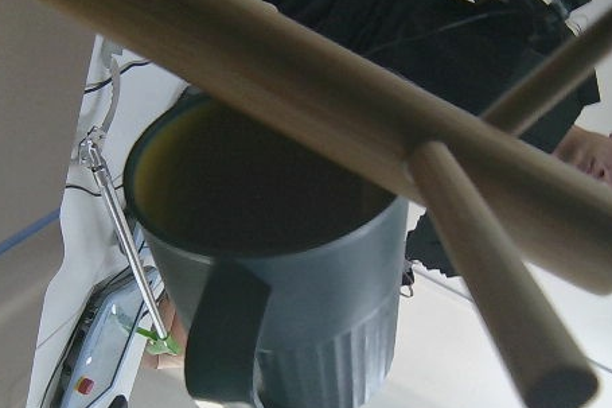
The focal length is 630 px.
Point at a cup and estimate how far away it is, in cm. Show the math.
Pixel: (304, 344)
Endpoints: (177, 309), (404, 235)
Size in pixels = √((404 - 177)² + (309 - 235)²) = 239 px
Actual size ≈ 6.6 cm
Distance = focal length × actual size / size in pixels = 630 × 6.6 / 239 = 17.4 cm
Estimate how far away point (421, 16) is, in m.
1.331
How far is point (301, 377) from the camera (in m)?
0.189
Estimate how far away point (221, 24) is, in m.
0.142
